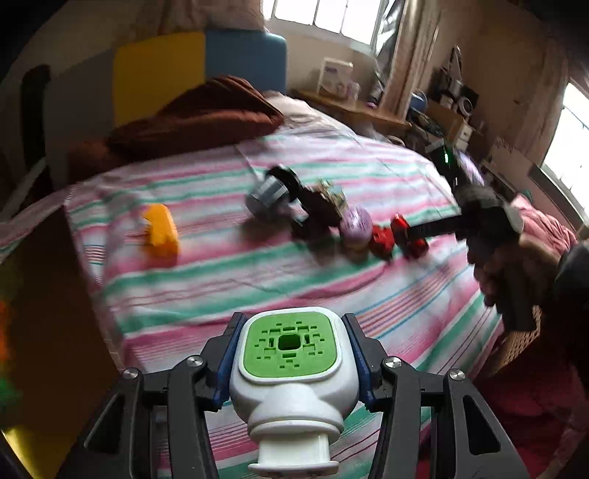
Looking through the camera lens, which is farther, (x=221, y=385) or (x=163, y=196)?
(x=163, y=196)

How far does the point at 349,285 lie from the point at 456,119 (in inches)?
87.59

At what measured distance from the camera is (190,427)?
4.5 centimetres

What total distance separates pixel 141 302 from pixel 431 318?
11.78 inches

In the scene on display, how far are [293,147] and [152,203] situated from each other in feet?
1.04

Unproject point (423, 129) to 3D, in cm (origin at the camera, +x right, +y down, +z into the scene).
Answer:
(101.3, -98.9, 132.7)

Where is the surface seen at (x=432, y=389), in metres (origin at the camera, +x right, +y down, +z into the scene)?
(0.052, 0.049, 0.062)

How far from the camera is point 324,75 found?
913 millimetres

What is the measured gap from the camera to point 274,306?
200 mm

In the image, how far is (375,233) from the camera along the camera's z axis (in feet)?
0.91

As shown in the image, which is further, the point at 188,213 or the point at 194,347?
the point at 188,213

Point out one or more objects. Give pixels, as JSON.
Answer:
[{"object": "dark box", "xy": [44, 313]}, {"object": "brown blanket", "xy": [191, 114]}]

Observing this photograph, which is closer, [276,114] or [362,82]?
[276,114]

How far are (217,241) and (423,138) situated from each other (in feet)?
5.86

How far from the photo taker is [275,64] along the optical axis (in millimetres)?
731

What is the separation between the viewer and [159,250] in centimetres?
20.3

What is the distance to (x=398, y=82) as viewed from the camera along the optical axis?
3.635 ft

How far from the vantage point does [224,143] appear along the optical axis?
1.312ft
